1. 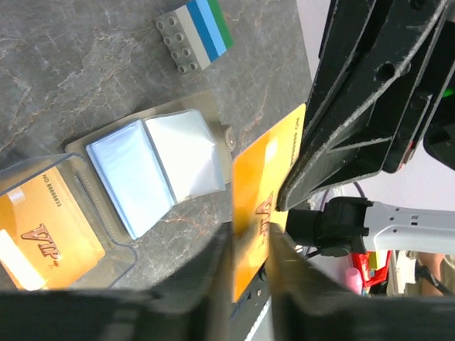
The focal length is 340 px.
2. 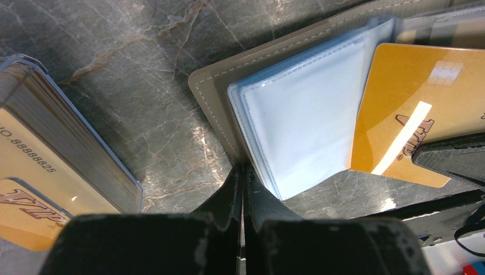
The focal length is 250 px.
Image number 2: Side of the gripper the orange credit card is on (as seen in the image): right
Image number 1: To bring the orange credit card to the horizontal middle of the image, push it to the right.
